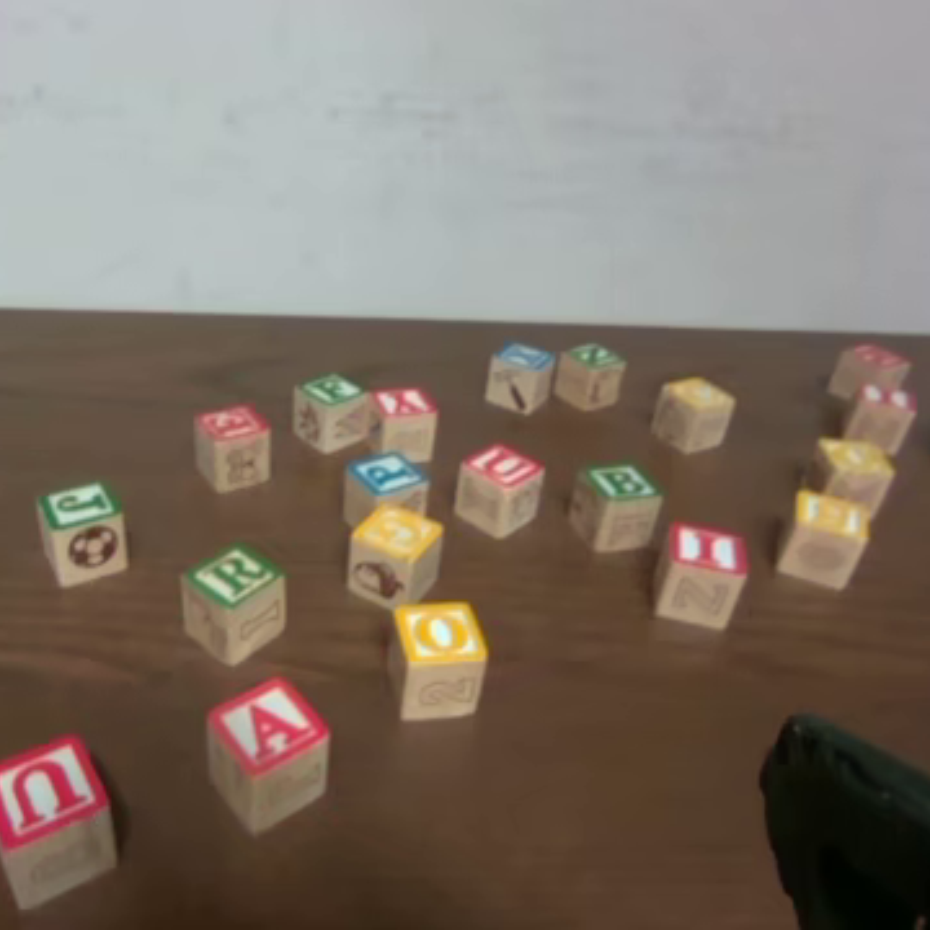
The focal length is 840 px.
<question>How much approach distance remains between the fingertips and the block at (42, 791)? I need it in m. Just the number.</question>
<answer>0.104</answer>
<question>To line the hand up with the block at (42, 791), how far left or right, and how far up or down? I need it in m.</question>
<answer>left: 0.087 / down: 0.119</answer>
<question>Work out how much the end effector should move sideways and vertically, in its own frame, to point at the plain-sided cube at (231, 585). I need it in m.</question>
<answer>left: 0.043 / down: 0.111</answer>
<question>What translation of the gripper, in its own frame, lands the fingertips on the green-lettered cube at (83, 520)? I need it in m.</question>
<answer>left: 0.108 / down: 0.102 / forward: 0.232</answer>
